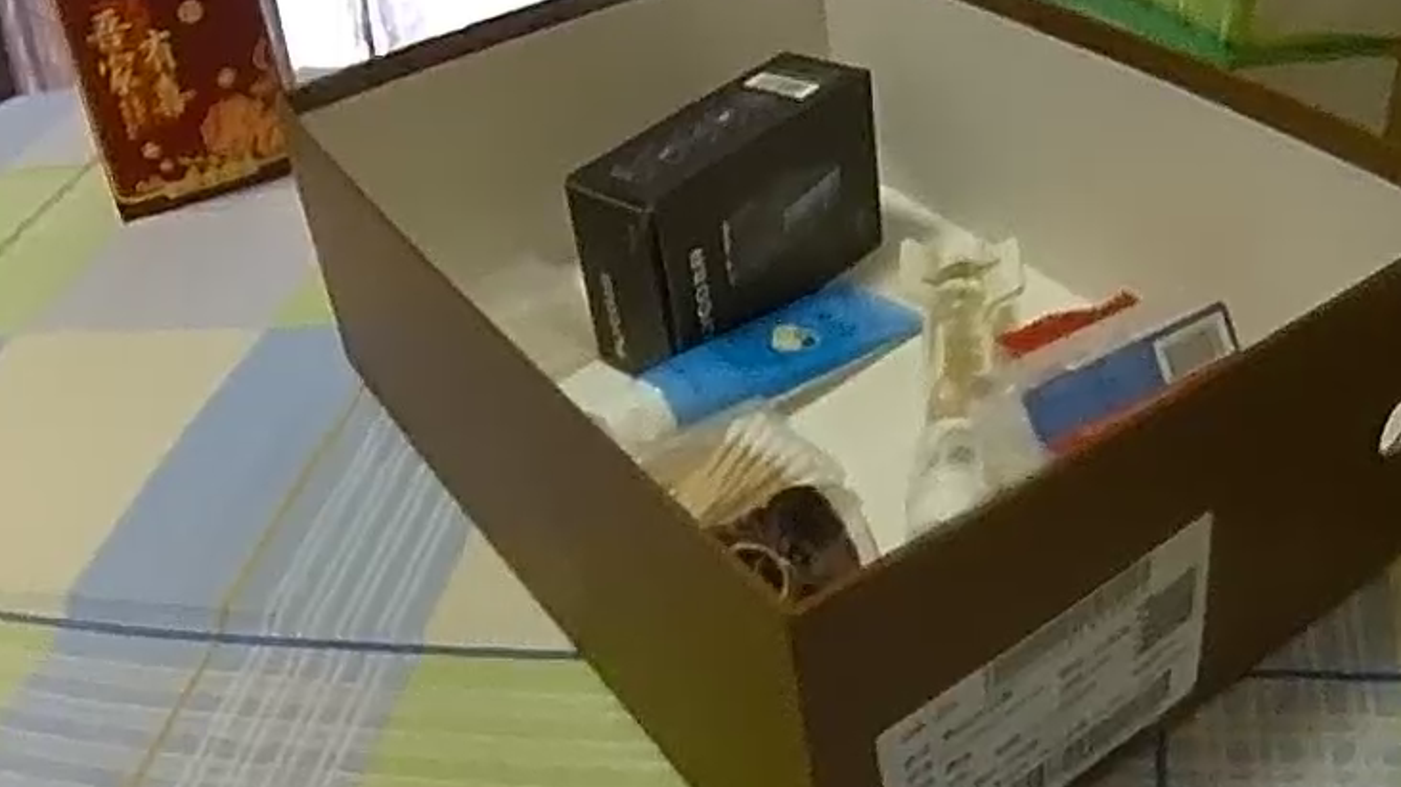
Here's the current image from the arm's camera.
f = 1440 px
Keeping the black carton at (749,198) where it is, which way must the red packet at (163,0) be moved to reach it, right or left? right
Does the black carton at (749,198) measure less than 54 millimetres in width? No
Vertical direction only, in the image: which way is the black carton at (749,198) from the red packet, up or down? down
To bring the red packet to the brown box at (854,743), is the motion to the right or to the left in the image? right
The red packet is fixed in place. Closer to the camera or farther from it: which way does the brown box at (854,743) have to go to reach it? farther
Camera-relative depth: does the black carton at (749,198) move closer or farther to get to the brown box at (854,743)? closer
Which way in the image, up or down, should the robot move the red packet to put it at the brown box at (854,743)? down
